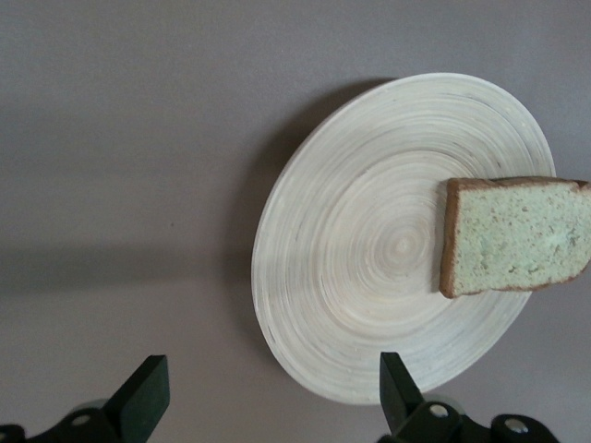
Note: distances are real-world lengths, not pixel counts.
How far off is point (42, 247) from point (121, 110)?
109 mm

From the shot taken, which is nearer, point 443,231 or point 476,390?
point 443,231

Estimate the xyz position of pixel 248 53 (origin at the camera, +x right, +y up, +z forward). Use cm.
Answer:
(-3.5, 12.0, 24.8)

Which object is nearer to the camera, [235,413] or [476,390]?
[235,413]

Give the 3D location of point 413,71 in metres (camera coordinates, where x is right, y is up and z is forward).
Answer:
(0.095, 0.128, 0.296)

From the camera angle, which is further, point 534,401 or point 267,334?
point 534,401

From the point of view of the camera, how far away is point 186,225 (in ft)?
0.892

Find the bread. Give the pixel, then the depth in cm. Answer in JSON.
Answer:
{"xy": [512, 236], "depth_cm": 32.5}

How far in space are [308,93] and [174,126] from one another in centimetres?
10.2

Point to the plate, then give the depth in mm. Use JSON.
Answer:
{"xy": [369, 250], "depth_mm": 323}

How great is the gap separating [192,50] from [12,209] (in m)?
0.157

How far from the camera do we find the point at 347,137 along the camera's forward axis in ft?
0.851

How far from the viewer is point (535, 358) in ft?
1.577

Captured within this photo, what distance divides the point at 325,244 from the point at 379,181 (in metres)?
0.069

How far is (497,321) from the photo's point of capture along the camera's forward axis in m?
0.372

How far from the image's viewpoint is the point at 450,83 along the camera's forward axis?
0.264 m

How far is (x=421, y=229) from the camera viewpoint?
0.334m

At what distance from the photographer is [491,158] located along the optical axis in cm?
31.8

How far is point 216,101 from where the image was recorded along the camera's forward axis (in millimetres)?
251
